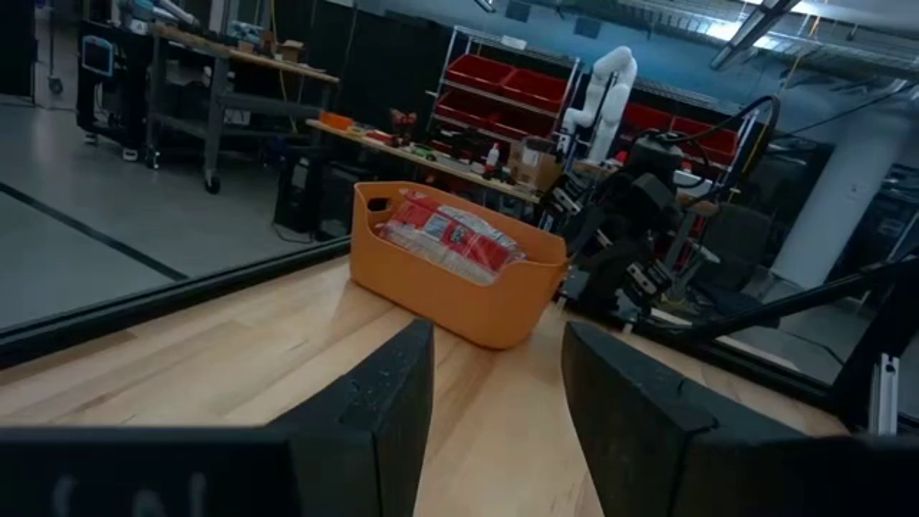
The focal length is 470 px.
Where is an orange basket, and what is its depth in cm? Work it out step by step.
Pixel: (490, 313)
Opposite edges: (353, 226), (547, 301)
Size in pixels = √((547 - 353)² + (301 - 226)²) = 208 px
Real size ≈ 25.4 cm
Distance from the camera = focal length × real size / size in pixels = 470 × 25.4 / 208 = 57.4 cm
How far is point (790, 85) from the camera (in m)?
4.459
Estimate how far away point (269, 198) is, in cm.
380.5
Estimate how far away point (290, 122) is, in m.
4.238
